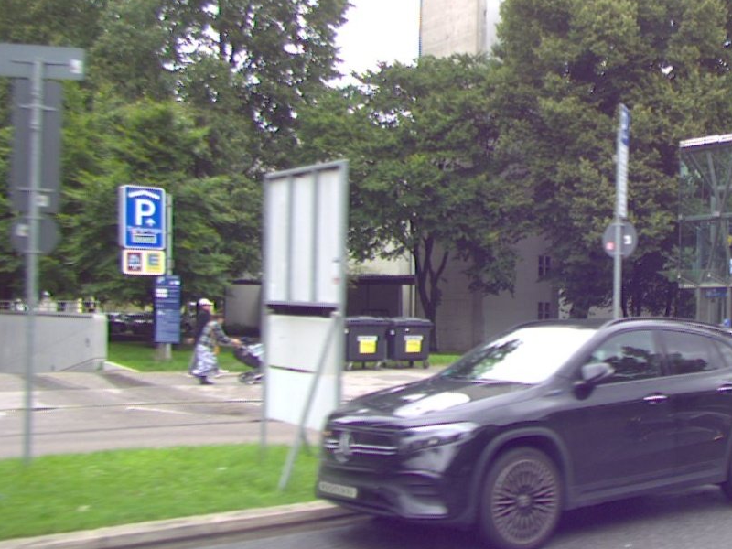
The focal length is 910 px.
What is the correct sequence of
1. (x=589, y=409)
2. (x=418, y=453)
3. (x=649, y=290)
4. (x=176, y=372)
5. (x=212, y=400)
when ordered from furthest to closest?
(x=649, y=290)
(x=176, y=372)
(x=212, y=400)
(x=589, y=409)
(x=418, y=453)

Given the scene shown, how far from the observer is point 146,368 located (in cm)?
2254

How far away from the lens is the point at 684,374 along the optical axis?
23.5 feet

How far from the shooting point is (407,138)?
3716cm

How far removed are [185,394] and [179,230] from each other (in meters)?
9.07

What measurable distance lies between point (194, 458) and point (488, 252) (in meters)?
31.3

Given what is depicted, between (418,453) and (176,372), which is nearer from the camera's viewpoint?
(418,453)

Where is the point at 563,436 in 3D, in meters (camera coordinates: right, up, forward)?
(1.38, -1.10, 6.23)

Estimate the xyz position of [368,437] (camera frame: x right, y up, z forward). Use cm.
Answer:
(3, -107, 625)

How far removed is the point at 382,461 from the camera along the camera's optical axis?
614cm

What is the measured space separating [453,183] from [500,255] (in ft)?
10.8

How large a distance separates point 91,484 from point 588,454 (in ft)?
14.1

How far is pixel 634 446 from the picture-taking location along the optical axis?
6.57 m

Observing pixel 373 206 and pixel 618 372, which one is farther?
pixel 373 206

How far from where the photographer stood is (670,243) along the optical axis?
3772 centimetres

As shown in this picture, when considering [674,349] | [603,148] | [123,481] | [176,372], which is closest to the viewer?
[674,349]

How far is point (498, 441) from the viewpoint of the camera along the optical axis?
21.1 feet

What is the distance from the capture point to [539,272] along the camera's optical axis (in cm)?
4558

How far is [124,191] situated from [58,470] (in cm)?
1633

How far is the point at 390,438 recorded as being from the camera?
19.8 feet

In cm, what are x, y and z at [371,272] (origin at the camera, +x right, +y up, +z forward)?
(41, 12, 5158)

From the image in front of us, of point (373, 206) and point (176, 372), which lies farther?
point (373, 206)

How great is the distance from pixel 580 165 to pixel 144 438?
74.8ft
